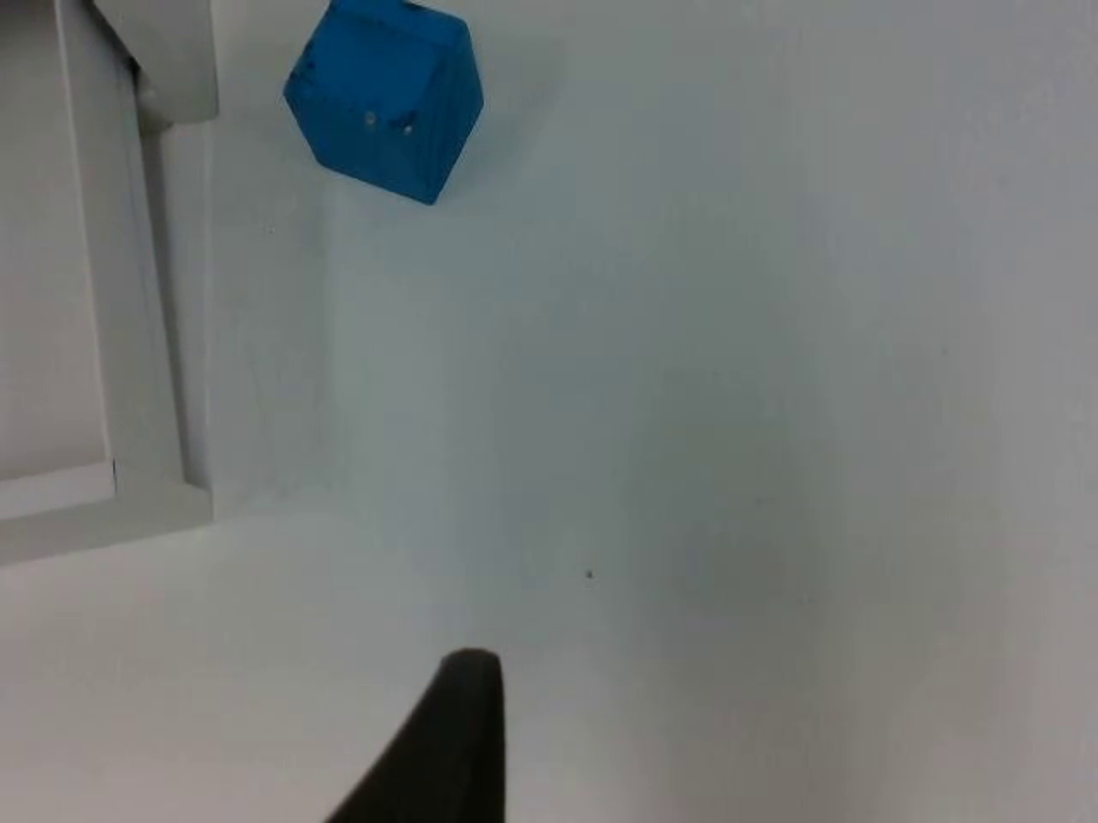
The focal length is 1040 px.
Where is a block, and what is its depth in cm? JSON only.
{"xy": [381, 100], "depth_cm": 35.5}
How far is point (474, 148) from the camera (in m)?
0.41
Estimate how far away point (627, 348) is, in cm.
37.5
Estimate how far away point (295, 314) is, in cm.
38.9
